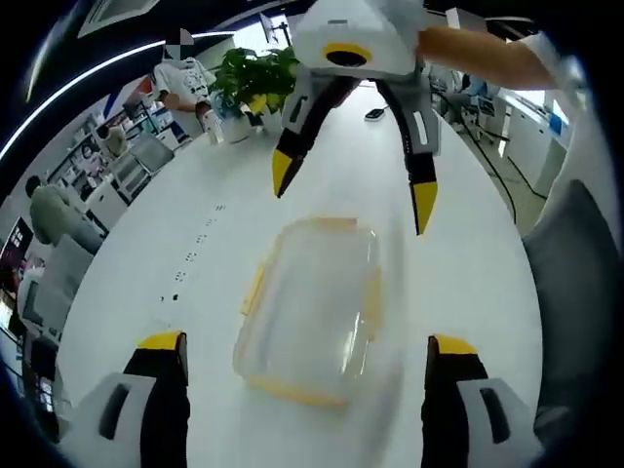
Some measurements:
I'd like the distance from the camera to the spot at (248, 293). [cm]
roughly 27.0 cm
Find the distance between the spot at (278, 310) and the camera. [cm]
roughly 24.8 cm
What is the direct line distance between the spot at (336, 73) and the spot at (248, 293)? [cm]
roughly 27.0 cm
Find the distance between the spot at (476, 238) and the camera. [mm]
roughly 247 mm
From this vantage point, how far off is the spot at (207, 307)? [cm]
roughly 26.7 cm
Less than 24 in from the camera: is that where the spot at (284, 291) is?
yes
